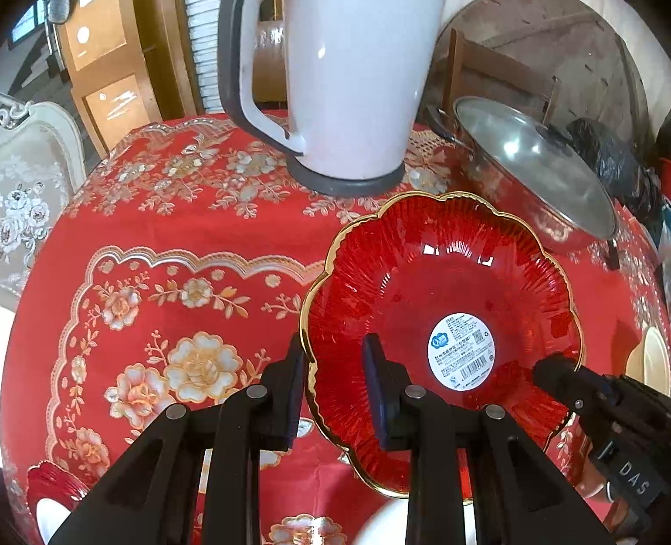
**If I drew a straight line from the white kettle at (x=354, y=79) to the red bowl at (x=442, y=306), how long would it be?**
175 millimeters.

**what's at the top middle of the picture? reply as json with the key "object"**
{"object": "white kettle with a dark grey handle and base"}

**From the camera, how far is the white kettle at (x=354, y=79)?**
168 millimeters.

**Looking at this photo, is the red bowl at (x=442, y=306) farther from the camera than the tablecloth at (x=184, y=236)?**
No.

**From the camera's viewpoint, is the spot at pixel (x=217, y=92) closer in than the spot at pixel (x=292, y=368)?**
No.

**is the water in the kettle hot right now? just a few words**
can't tell from a photo

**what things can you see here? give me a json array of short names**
["red dish with gold rim", "white kettle", "red pot with glass lid", "floral tablecloth", "chairs", "black plastic bag", "black gripper"]

